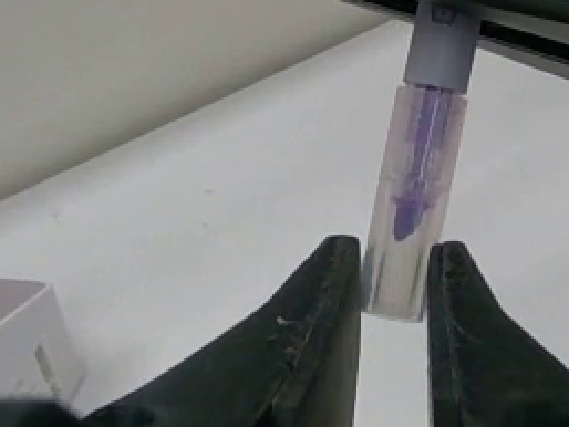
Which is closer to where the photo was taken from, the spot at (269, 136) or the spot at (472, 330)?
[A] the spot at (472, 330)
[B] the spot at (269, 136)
[A] the spot at (472, 330)

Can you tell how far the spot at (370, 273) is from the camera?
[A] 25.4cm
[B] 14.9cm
[B] 14.9cm

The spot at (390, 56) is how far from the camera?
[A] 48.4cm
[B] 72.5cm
[B] 72.5cm

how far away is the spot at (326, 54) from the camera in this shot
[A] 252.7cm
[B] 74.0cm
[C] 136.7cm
[B] 74.0cm

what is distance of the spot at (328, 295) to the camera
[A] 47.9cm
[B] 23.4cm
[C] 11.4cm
[C] 11.4cm

